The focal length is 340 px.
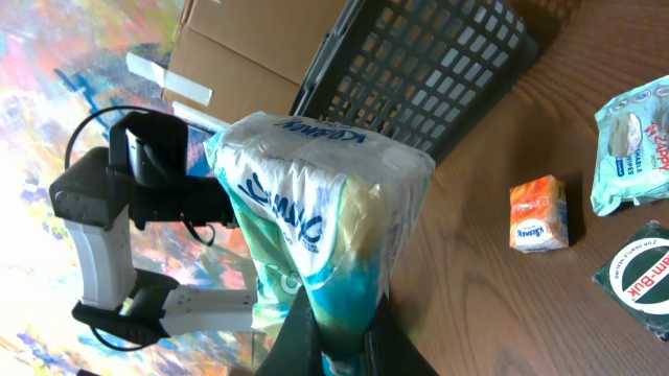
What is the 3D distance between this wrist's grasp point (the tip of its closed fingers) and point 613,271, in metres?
0.284

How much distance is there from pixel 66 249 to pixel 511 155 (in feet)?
4.725

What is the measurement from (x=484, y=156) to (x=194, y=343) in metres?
1.491

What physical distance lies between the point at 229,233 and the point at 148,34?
650 millimetres

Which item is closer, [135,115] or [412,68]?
[135,115]

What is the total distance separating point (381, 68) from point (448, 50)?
0.324 feet

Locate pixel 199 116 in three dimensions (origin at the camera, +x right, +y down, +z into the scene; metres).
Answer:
(-0.373, -0.198, 0.954)

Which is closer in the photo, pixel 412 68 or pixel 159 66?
pixel 412 68

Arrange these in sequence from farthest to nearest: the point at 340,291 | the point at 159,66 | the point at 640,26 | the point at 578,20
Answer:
the point at 159,66
the point at 578,20
the point at 640,26
the point at 340,291

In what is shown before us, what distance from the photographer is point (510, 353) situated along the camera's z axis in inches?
13.50

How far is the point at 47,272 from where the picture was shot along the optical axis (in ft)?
4.139

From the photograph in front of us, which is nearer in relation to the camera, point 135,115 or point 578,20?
point 135,115

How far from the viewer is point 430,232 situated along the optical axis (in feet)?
1.848

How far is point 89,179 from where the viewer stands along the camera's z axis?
14.10 inches

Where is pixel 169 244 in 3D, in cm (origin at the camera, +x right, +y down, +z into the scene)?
(-58.1, 21.0, 121.5)

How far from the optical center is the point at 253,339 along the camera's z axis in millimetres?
1490

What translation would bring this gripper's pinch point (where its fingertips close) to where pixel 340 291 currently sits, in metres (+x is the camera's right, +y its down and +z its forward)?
(0.002, -0.012, -0.022)

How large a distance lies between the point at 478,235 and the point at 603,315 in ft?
0.598

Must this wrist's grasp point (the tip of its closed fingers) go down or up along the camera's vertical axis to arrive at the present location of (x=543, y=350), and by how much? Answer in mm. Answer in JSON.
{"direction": "down", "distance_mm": 119}

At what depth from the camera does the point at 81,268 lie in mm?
432

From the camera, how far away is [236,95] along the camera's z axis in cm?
92.1

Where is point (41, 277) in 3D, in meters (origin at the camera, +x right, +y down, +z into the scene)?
(-1.101, 0.344, 1.274)

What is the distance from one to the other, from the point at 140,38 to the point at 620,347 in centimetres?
106.1

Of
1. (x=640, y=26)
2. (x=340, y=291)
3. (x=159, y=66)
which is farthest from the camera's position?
(x=159, y=66)

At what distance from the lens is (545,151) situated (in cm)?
41.1

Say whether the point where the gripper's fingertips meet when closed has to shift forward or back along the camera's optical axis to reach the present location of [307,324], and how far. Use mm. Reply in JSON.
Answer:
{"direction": "back", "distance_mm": 26}

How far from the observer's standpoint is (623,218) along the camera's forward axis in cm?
29.9
